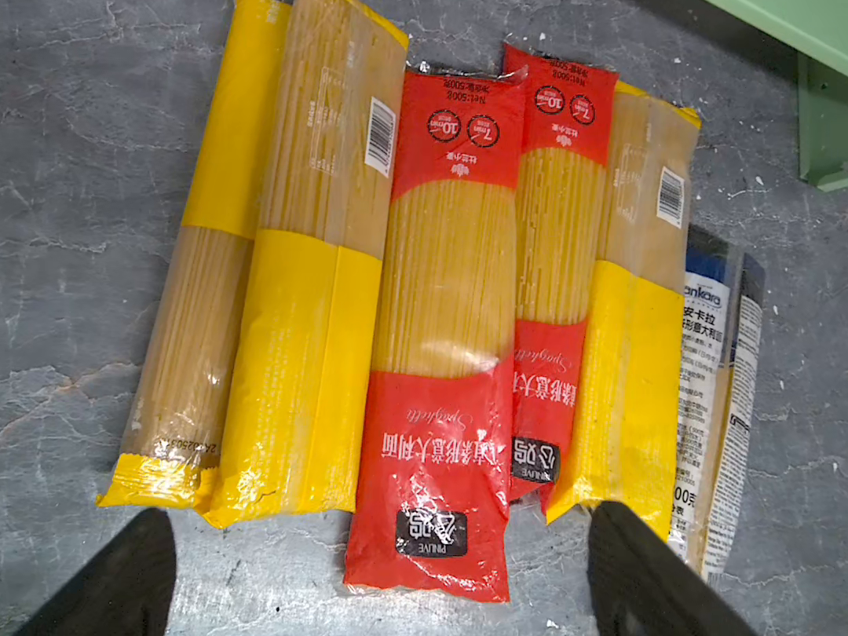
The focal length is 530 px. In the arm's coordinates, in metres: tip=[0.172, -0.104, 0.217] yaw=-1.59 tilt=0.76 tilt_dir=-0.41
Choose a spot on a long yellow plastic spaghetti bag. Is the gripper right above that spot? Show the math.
Long yellow plastic spaghetti bag: pixel (287, 468)
Spot straight below the gripper: (267, 445)
Offset right in the image ≈ 0.010 m
Offset up in the image ≈ -0.010 m
Image right, in the arm's axes = (cos(yaw), sin(yaw)) = (cos(-1.59), sin(-1.59)) = (-0.019, -1.000)
Image up, in the arm's axes = (-sin(yaw), cos(yaw)) = (1.000, -0.019)
Move = offset right × image right + offset up × image up = 0.010 × (-0.019, -1.000) + (-0.010) × (1.000, -0.019) = (-0.010, -0.010) m
Target = tip + move = (0.172, -0.104) + (-0.010, -0.010) = (0.162, -0.114) m
Distance to move = √((-0.010)² + (-0.010)²) = 0.014 m
Lined up (within 0.02 m)? 0.014 < 0.02, so yes
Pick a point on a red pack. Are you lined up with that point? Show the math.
Red pack: pixel (434, 458)
Spot straight below the gripper: (267, 445)
Offset right in the image ≈ 0.089 m
Offset up in the image ≈ -0.010 m
Image right, in the arm's axes = (cos(yaw), sin(yaw)) = (cos(-1.59), sin(-1.59)) = (-0.019, -1.000)
Image up, in the arm's axes = (-sin(yaw), cos(yaw)) = (1.000, -0.019)
Move = offset right × image right + offset up × image up = 0.089 × (-0.019, -1.000) + (-0.010) × (1.000, -0.019) = (-0.012, -0.089) m
Target = tip + move = (0.172, -0.104) + (-0.012, -0.089) = (0.160, -0.193) m
Distance to move = √((-0.012)² + (-0.089)²) = 0.090 m
Lined up (within 0.02 m)? 0.090 ≥ 0.02, so no
